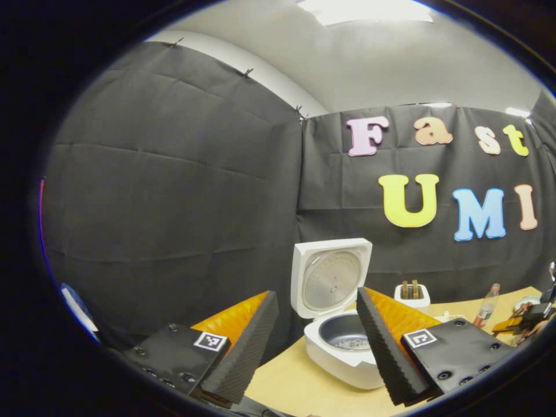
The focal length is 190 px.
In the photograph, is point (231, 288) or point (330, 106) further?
point (330, 106)

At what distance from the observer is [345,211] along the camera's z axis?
101.0cm

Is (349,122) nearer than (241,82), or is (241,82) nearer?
(241,82)

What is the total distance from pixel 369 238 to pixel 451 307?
63.9cm

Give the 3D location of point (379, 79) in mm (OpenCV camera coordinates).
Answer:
(1291, -2133, 1705)

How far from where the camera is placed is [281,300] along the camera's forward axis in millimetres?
973

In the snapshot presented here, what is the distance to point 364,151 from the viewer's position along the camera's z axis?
1012mm

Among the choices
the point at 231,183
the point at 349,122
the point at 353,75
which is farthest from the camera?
the point at 353,75

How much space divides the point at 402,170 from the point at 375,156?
0.199 m

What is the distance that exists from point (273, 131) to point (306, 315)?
1.110 metres

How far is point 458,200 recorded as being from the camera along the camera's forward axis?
1.982 ft

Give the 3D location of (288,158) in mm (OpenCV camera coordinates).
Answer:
(58, -372, 1188)

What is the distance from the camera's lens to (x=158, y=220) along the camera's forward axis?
1.840ft

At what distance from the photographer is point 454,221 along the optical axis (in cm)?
60.9

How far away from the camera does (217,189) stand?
773 mm

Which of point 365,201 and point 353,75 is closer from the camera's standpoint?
point 365,201

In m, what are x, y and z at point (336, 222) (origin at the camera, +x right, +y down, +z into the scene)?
(0.339, 0.094, 1.029)

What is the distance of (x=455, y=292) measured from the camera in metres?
0.523

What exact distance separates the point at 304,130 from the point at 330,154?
377mm

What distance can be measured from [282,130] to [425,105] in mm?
1034

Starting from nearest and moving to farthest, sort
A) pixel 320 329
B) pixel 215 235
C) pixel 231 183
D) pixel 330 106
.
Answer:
pixel 320 329
pixel 215 235
pixel 231 183
pixel 330 106

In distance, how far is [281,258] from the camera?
3.431 feet

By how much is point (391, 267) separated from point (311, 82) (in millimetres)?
2949
